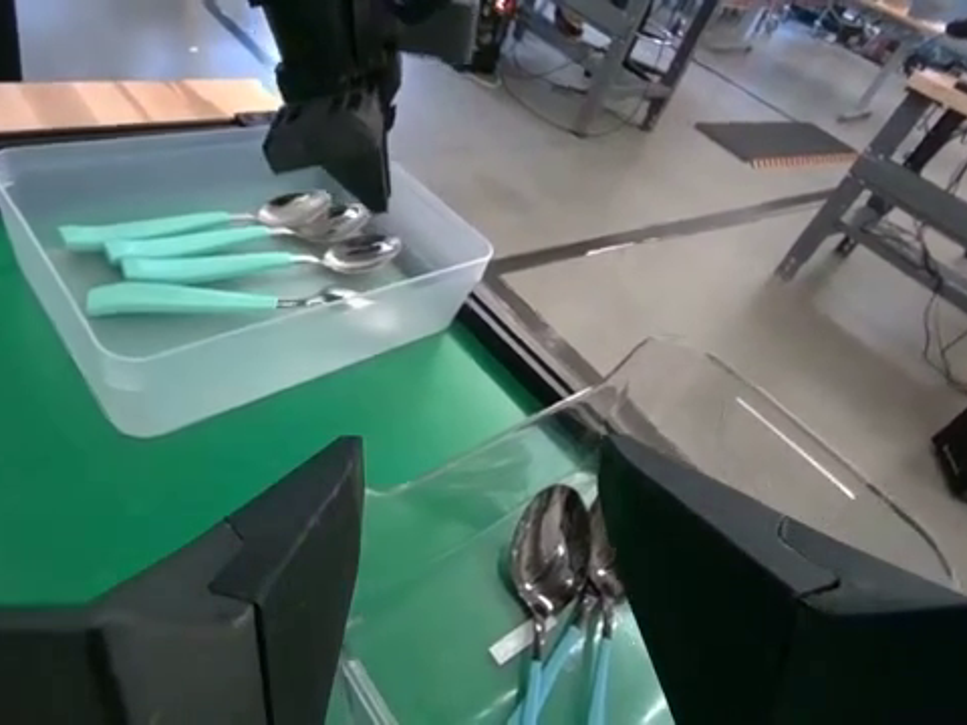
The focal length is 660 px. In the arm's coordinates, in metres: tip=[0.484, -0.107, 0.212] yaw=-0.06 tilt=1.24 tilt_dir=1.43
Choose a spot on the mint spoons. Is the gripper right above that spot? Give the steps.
Mint spoons: pixel (230, 262)
Going straight down, the gripper lands: below the image
Gap right in the image ≈ -0.108 m
Gap up in the image ≈ 0.303 m
Image right, in the arm's axes = (cos(yaw), sin(yaw)) = (cos(-0.06), sin(-0.06)) = (0.998, -0.060)
Image up, in the arm's axes = (-sin(yaw), cos(yaw)) = (0.060, 0.998)
Move = gap right × image right + gap up × image up = -0.108 × (0.998, -0.060) + 0.303 × (0.060, 0.998) = (-0.090, 0.309) m
Goal = tip + move = (0.484, -0.107) + (-0.090, 0.309) = (0.394, 0.202) m
Length of the move = √((-0.090)² + 0.309²) = 0.322 m
Lined up (within 0.02 m)? 0.322 ≥ 0.02, so no
